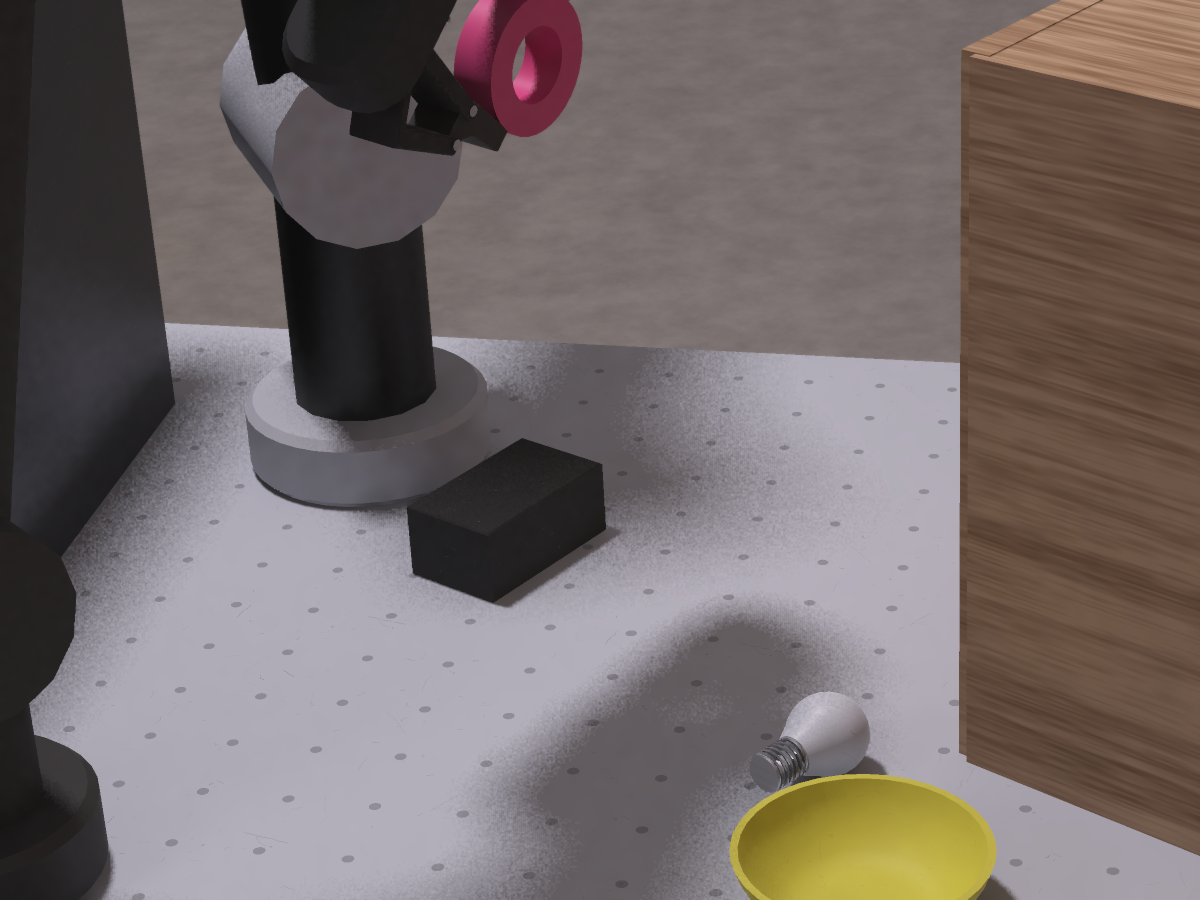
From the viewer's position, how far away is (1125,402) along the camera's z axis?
3.466ft

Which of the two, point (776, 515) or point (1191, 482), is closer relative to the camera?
point (1191, 482)

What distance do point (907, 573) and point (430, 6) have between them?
37.1cm

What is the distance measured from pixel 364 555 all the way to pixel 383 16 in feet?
1.14

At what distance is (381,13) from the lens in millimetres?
1080

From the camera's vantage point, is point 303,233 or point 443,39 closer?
point 303,233

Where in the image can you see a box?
(506, 519)

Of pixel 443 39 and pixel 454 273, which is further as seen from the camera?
pixel 443 39

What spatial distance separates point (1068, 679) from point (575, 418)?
406 millimetres

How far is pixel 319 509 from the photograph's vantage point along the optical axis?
4.590 feet

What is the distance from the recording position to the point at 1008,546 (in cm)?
112.1

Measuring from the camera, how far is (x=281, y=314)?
3.42 m

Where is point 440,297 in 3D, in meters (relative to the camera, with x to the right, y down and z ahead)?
(-0.185, -0.177, 3.441)

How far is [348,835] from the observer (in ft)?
3.80

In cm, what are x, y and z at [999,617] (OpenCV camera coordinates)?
(15.4, 6.4, 113.8)

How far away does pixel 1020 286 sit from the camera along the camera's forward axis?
106.9 cm

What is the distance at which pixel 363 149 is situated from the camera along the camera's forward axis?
1.33 meters

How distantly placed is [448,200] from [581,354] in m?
2.19
